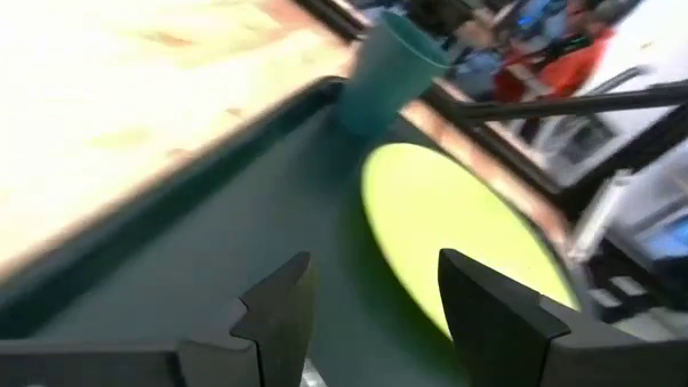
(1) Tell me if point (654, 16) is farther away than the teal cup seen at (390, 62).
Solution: Yes
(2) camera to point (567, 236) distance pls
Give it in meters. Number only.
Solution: 0.534
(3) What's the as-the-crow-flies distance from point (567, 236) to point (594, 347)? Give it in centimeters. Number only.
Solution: 56.6
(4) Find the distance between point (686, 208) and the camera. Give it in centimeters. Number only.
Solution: 311.0
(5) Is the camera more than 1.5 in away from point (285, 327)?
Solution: Yes
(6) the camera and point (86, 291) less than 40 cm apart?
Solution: Yes
